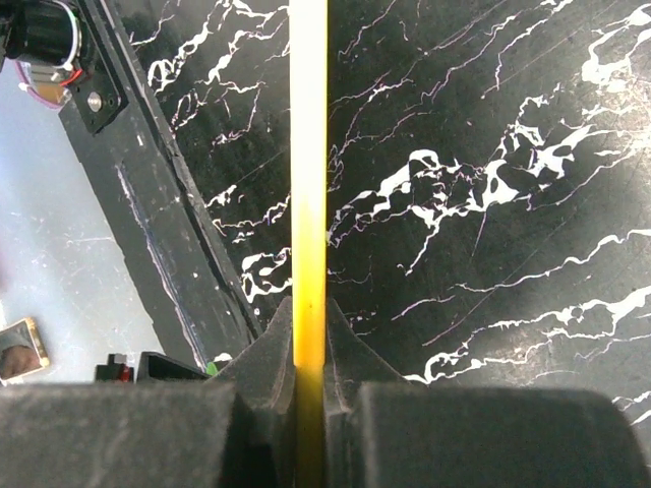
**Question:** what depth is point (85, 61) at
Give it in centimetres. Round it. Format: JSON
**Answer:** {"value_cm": 46}

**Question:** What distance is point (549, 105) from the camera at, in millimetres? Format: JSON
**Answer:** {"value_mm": 262}

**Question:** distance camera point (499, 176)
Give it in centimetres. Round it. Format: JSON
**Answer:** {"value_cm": 28}

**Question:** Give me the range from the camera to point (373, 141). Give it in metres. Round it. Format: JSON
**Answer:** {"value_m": 0.32}

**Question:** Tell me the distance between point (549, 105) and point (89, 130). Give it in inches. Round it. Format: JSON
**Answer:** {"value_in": 18}

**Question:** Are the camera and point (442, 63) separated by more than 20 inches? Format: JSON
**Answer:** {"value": false}

